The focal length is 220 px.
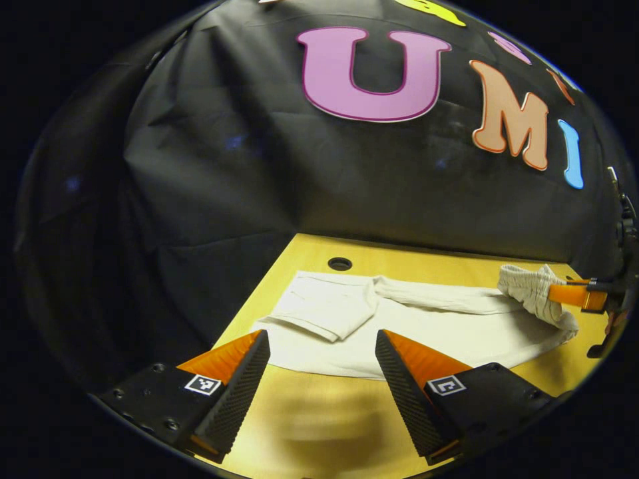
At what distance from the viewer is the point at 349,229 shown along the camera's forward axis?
0.48 metres

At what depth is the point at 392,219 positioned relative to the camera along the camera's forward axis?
44.3 cm

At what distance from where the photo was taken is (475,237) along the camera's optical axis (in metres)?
0.41

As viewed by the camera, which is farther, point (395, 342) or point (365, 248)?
point (365, 248)

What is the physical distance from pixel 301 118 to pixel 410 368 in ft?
1.42

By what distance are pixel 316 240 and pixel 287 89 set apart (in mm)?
387

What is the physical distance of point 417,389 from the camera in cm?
6.2

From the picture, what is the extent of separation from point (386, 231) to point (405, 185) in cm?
12.9

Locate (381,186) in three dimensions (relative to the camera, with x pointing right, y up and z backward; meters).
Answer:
(0.123, 0.121, -0.402)

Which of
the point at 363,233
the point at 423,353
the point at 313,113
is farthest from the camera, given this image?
the point at 363,233

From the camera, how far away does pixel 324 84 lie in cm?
29.2

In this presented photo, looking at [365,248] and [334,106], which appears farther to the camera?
[365,248]

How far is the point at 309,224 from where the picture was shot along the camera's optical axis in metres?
0.49

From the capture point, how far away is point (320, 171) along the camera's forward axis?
0.41 metres

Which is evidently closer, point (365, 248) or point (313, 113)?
point (313, 113)

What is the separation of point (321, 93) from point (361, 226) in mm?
332

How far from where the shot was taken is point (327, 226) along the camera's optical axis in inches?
19.26

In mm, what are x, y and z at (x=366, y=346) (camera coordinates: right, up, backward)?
(58, -152, -231)

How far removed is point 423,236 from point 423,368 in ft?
1.40

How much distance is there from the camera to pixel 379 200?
422 mm

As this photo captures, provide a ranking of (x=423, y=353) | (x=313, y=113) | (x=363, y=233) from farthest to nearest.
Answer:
1. (x=363, y=233)
2. (x=313, y=113)
3. (x=423, y=353)

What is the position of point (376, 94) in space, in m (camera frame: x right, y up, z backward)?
(0.099, 0.295, -0.287)

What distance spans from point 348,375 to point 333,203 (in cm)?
36.6
